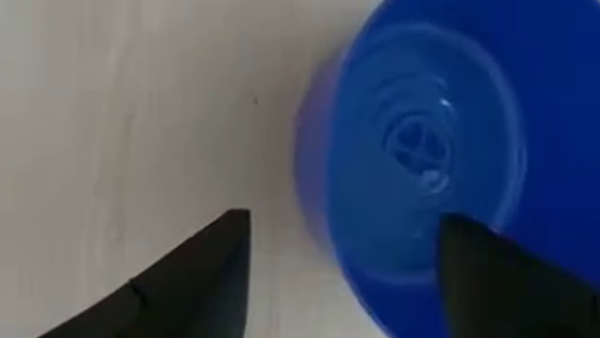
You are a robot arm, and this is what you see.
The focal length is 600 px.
Operator: So which is further, the point at (451, 241) or the point at (547, 217)?
Robot: The point at (547, 217).
Operator: Guess how far the point at (459, 131) is from the lens.
Robot: 21.7 centimetres.
Operator: What distance is the point at (459, 87) from the camera at?
Robot: 21.5 centimetres.
Operator: camera to the point at (573, 83) distance pls
Robot: 20.9 centimetres.
Operator: In this image, which is closer: the point at (289, 164) or the point at (91, 204)?
Robot: The point at (91, 204).
